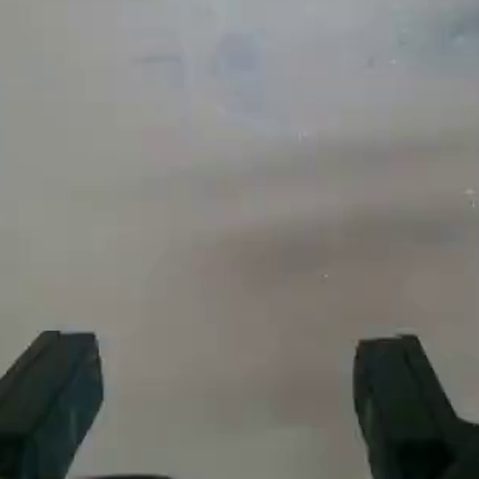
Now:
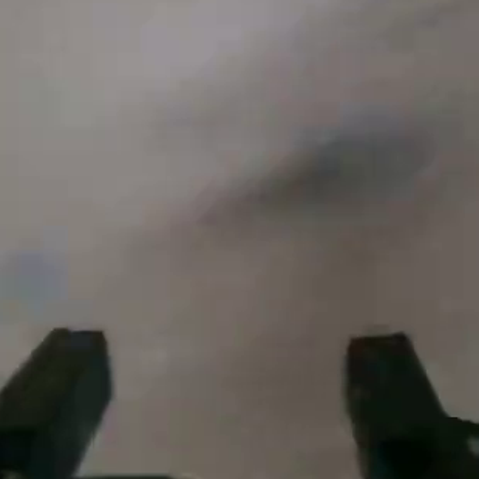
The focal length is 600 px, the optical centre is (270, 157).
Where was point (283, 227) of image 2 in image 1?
[411, 69]
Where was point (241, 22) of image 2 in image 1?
out of view
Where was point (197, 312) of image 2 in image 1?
[340, 108]
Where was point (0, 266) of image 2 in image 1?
[229, 42]
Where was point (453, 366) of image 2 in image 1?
out of view
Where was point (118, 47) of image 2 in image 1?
out of view
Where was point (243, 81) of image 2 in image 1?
out of view
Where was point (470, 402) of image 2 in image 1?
out of view
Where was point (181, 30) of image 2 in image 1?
out of view
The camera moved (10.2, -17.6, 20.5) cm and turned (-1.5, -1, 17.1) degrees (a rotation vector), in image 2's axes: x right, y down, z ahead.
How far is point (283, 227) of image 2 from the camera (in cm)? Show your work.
In image 1: (411, 69)
Lens distortion: small
Without the rotation = (411, 69) rotated by (1.5, 1, -17.1) degrees = (388, 13)
Shift in y = 13 - 227 = -214 px
Pixels from centre = 13 - 157 = -144 px
Depth = (focal length * move down - pixels from centre * move ahead) / shift = (600 * (-17.6) - (-144) * 20.5) / (-214) = (-10560 - (-2952)) / (-214) = -7608 / (-214) = 35.6 cm
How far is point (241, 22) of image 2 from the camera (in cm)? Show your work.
In image 1: out of view, so can't triangulate
Depth ~ 33.4 cm
